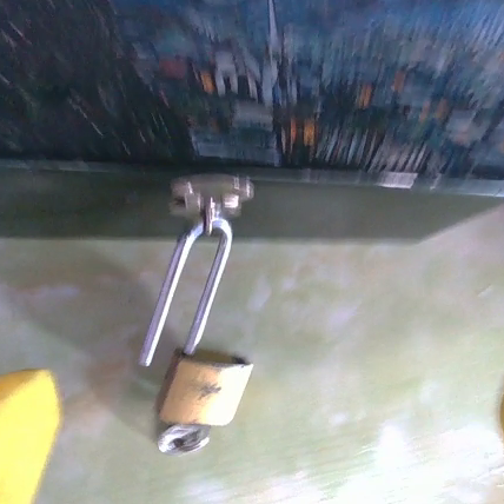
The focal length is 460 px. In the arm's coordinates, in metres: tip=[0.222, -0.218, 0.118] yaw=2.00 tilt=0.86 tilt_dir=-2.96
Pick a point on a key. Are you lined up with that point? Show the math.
Key: at (183, 443)
Going straight down, the gripper lands at: (215, 368)
Error right in the picture ≈ -0.008 m
Error up in the picture ≈ -0.028 m
Picture right, in the arm's axes = (cos(yaw), sin(yaw)) = (cos(2.00), sin(2.00)) = (-0.416, 0.909)
Picture up, in the arm's axes = (-sin(yaw), cos(yaw)) = (-0.909, -0.416)
Move = error right * picture right + error up * picture up = -0.008 * (-0.416, 0.909) + (-0.028) * (-0.909, -0.416) = (0.029, 0.004) m
New position = tip + move = (0.222, -0.218) + (0.029, 0.004) = (0.251, -0.214) m
Length of the move = sqrt(0.029^2 + 0.004^2) = 0.029 m
Lined up (within 0.02 m)? 0.029 >= 0.02, so no
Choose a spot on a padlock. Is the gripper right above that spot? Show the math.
Padlock: at (204, 390)
Going straight down, the gripper lands at: (215, 368)
Error right in the picture ≈ -0.003 m
Error up in the picture ≈ -0.007 m
Picture right, in the arm's axes = (cos(yaw), sin(yaw)) = (cos(2.00), sin(2.00)) = (-0.416, 0.909)
Picture up, in the arm's axes = (-sin(yaw), cos(yaw)) = (-0.909, -0.416)
Move = error right * picture right + error up * picture up = -0.003 * (-0.416, 0.909) + (-0.007) * (-0.909, -0.416) = (0.008, 0.000) m
New position = tip + move = (0.222, -0.218) + (0.008, 0.000) = (0.230, -0.218) m
Length of the move = sqrt(0.008^2 + 0.000^2) = 0.008 m
Lined up (within 0.02 m)? 0.008 < 0.02, so yes
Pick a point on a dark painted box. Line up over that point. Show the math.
Dark painted box: at (343, 68)
Going straight down, the gripper lands at: (215, 368)
Error right in the picture ≈ 0.024 m
Error up in the picture ≈ 0.088 m
Picture right, in the arm's axes = (cos(yaw), sin(yaw)) = (cos(2.00), sin(2.00)) = (-0.416, 0.909)
Picture up, in the arm's axes = (-sin(yaw), cos(yaw)) = (-0.909, -0.416)
Move = error right * picture right + error up * picture up = 0.024 * (-0.416, 0.909) + 0.088 * (-0.909, -0.416) = (-0.090, -0.015) m
New position = tip + move = (0.222, -0.218) + (-0.090, -0.015) = (0.132, -0.233) m
Length of the move = sqrt((-0.090)^2 + (-0.015)^2) = 0.091 m
Already lined up (within 0.02 m)? 0.091 >= 0.02, so no
